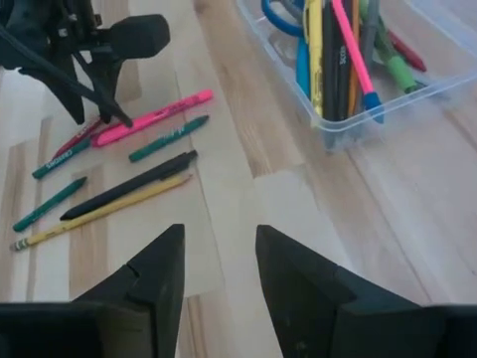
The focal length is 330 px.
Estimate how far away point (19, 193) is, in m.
0.351
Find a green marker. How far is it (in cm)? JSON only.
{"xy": [195, 123], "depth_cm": 31.9}
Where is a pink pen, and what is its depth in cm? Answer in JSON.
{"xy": [372, 99], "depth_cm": 24.7}
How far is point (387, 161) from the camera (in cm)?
24.8
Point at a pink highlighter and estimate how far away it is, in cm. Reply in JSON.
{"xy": [115, 132], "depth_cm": 34.0}
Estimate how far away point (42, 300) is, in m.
0.280
